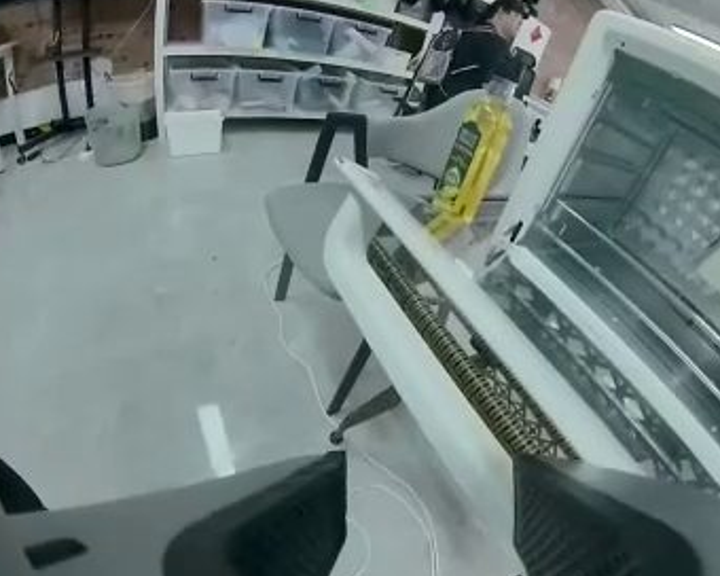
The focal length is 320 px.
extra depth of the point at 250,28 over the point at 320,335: 77.9 cm
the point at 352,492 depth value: 72.8 cm
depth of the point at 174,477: 68.2 cm
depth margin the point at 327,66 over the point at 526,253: 200.3 cm
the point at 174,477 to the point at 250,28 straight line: 250.0 cm
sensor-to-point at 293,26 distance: 195.9 cm
